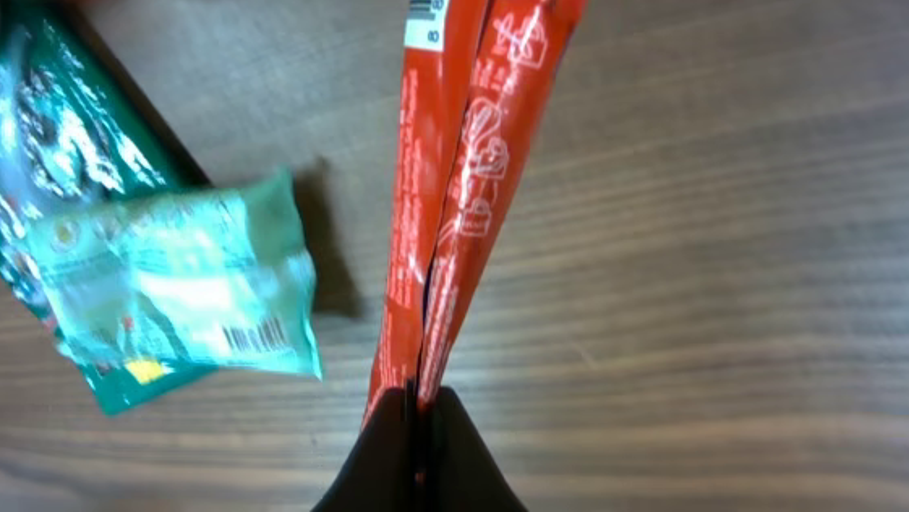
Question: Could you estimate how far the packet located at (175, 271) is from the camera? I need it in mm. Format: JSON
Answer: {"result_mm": 198}

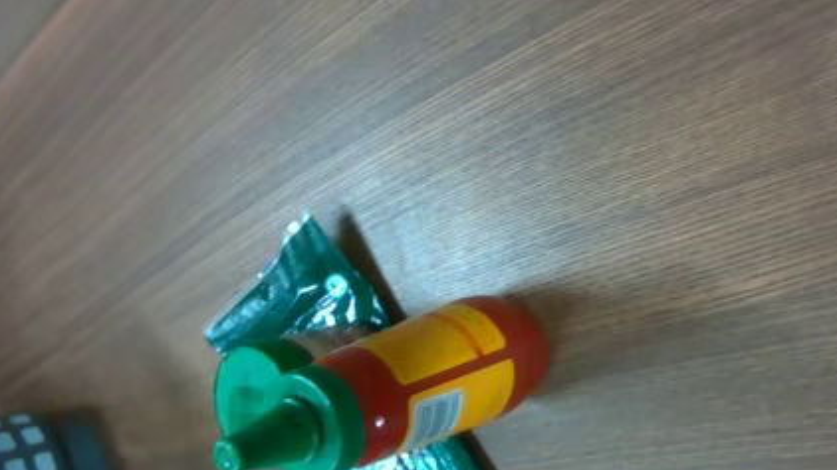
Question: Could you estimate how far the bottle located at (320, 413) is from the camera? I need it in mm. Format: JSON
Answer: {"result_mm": 216}

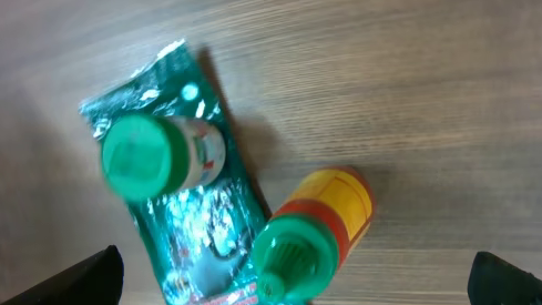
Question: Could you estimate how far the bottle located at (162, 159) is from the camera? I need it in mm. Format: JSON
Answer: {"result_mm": 257}

